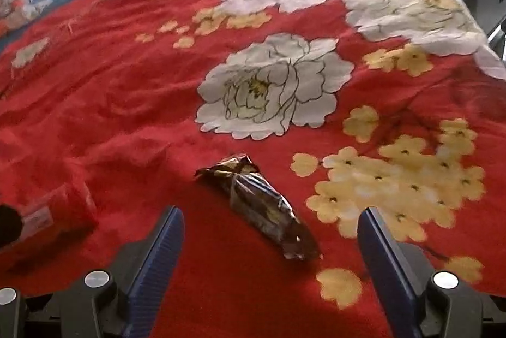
Q: Not the length, the width: how wide is the dark wrapper, in mm?
A: Looks like 21 mm.
Q: If I'm looking through this camera, how far away is the dark wrapper, in mm?
A: 150 mm.
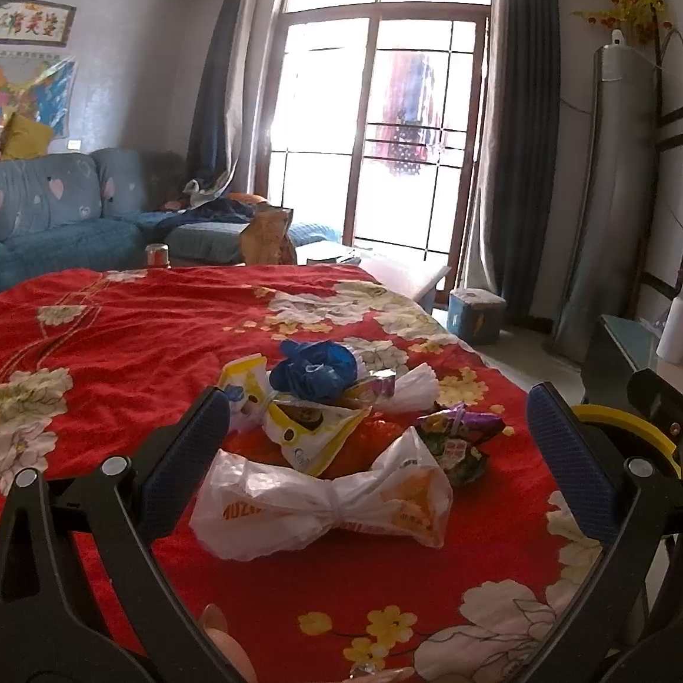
Q: If I'm looking through this camera, how far away is the yellow snack packet, in mm?
A: 242 mm.
